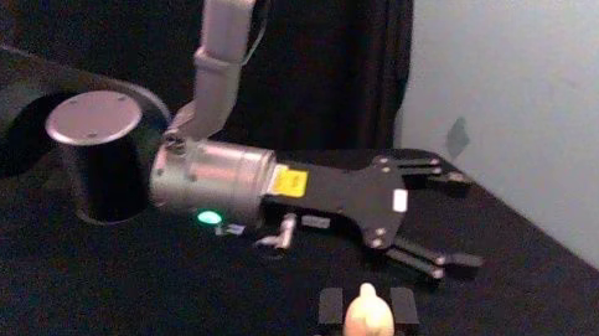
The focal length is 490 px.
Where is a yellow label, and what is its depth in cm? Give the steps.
Pixel: (290, 181)
Edges: (274, 178), (305, 185)
Size in pixels = √((305 - 274)² + (185 - 178)²) = 32 px
Actual size ≈ 2.3 cm
Distance from the camera = focal length · actual size / size in pixels = 490 · 2.3 / 32 = 35.2 cm
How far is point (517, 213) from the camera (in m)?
0.638
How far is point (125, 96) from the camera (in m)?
0.350
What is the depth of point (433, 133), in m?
0.878
